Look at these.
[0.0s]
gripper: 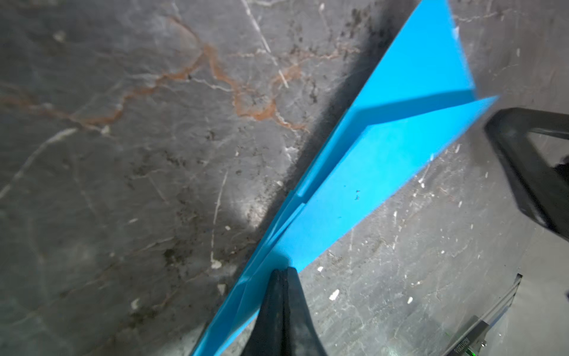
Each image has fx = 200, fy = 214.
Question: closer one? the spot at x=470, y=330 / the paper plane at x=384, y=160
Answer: The paper plane at x=384, y=160.

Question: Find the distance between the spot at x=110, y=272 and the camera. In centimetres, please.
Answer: 6.4 centimeters.

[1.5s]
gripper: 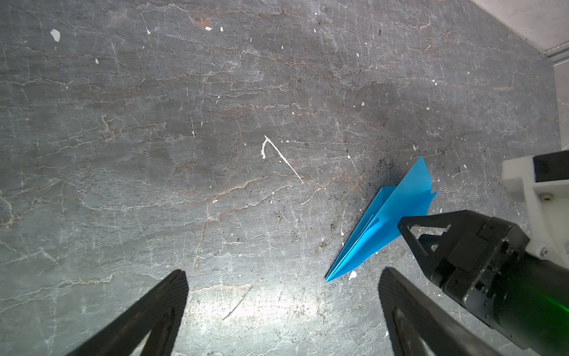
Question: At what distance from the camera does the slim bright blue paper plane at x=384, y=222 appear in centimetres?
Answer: 26.1 centimeters.

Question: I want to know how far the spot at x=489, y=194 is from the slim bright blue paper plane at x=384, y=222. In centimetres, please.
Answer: 27.6 centimeters.

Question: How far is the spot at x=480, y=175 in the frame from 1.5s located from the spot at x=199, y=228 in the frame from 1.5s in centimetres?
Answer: 48.1 centimeters.

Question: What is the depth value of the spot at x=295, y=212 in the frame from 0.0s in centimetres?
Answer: 9.0 centimeters.

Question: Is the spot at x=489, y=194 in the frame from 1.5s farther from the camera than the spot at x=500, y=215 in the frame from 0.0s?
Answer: Yes.

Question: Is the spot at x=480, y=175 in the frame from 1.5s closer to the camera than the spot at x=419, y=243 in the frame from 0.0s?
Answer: No.

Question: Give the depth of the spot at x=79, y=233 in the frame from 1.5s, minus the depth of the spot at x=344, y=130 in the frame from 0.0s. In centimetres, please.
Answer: 7.6 centimeters.

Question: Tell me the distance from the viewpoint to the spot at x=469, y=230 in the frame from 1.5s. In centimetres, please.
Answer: 16.3 centimeters.

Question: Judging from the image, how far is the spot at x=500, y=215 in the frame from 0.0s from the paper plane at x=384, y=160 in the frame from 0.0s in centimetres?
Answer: 29.1 centimeters.

